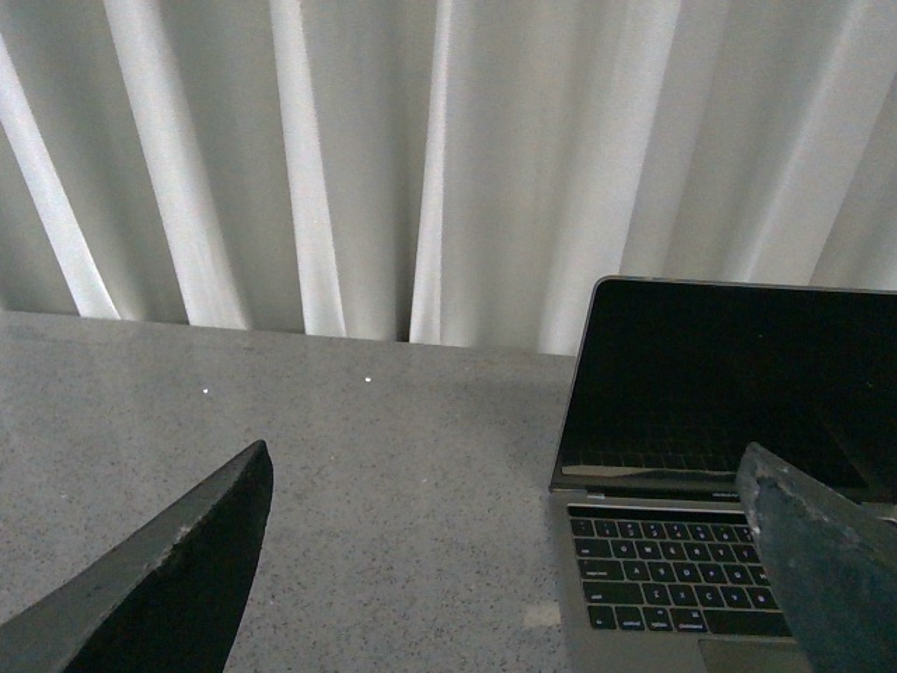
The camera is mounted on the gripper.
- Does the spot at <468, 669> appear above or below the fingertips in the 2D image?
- below
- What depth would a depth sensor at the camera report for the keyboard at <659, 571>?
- 410 mm
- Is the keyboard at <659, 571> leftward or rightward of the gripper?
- right
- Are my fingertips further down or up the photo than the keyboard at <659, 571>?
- up
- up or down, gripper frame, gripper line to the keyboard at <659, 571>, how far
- 280 mm down
